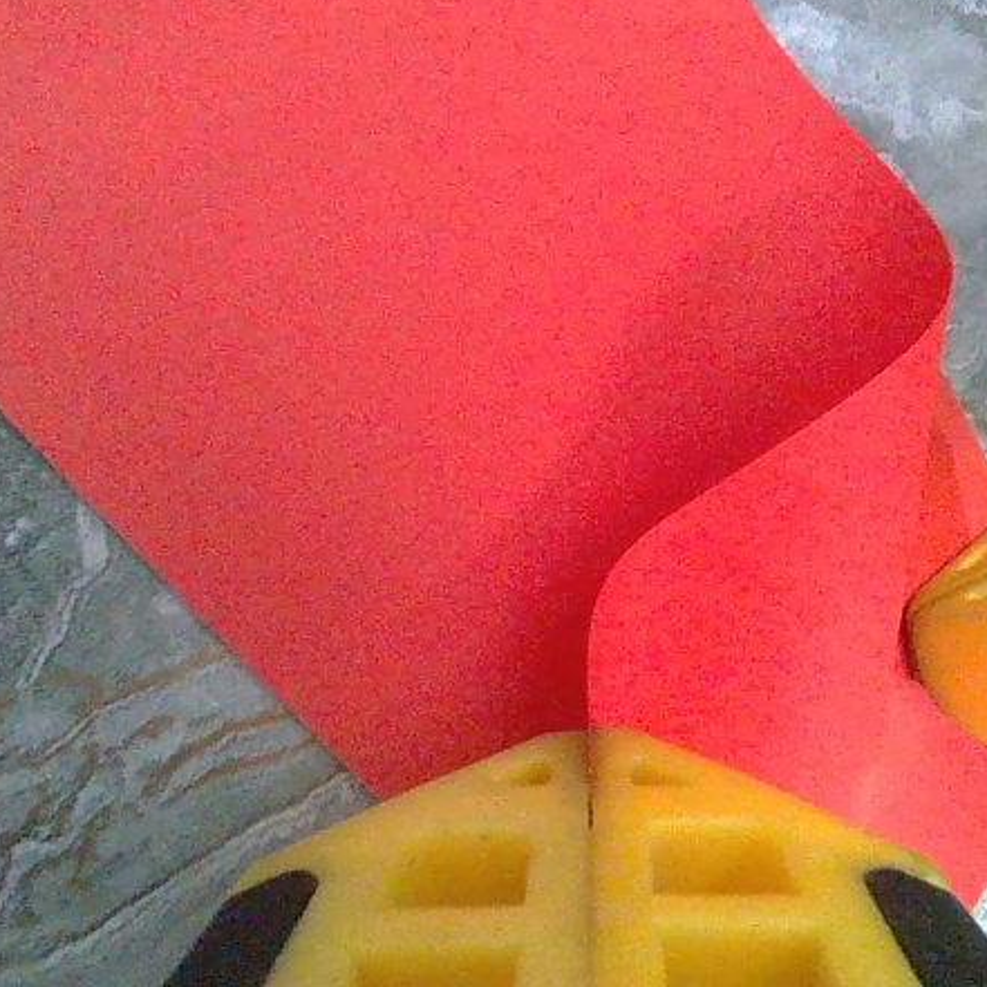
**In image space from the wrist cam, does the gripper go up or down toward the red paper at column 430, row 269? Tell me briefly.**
Up.

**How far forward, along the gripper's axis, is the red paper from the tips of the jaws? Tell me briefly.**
Roughly 1.0in.

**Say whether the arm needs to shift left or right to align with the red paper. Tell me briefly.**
The red paper? left.

